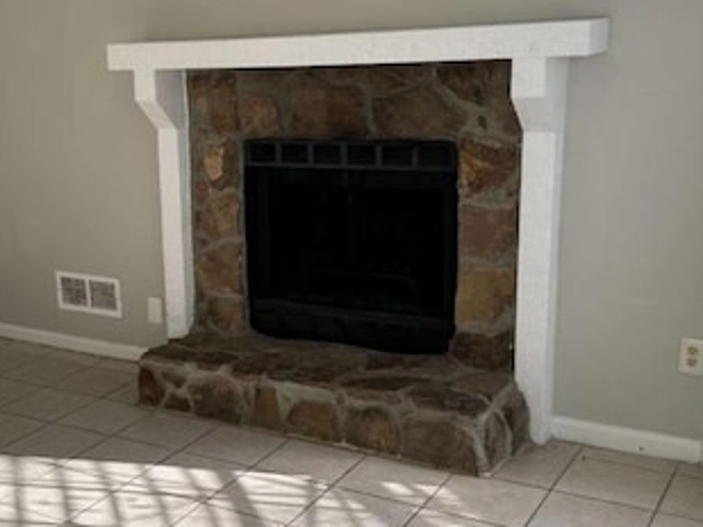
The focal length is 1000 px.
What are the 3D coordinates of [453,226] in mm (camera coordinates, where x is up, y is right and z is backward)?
(134, 354, -3663)

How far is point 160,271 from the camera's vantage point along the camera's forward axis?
13.9ft

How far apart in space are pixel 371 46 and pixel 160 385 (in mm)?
1486

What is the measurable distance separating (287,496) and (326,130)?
1396mm

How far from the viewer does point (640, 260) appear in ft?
11.1

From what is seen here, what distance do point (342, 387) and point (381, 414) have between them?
17 cm

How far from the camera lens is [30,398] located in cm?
395

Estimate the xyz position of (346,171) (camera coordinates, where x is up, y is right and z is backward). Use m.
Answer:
(0.34, -0.02, -3.79)

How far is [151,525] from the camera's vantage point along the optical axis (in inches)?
116

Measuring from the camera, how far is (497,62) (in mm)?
3455

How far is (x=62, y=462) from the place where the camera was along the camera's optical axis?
132 inches

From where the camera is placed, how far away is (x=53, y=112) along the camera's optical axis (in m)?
4.33

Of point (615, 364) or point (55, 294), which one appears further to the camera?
point (55, 294)

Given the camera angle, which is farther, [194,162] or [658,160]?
[194,162]

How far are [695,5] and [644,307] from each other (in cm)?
95

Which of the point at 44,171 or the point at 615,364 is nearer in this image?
the point at 615,364

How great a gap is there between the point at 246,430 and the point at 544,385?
41.3 inches

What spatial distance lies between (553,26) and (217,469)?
176cm

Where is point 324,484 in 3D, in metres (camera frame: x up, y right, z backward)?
(-0.71, -0.09, -3.23)

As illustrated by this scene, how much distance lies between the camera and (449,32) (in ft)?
10.8

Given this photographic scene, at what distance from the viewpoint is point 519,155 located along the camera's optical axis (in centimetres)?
346
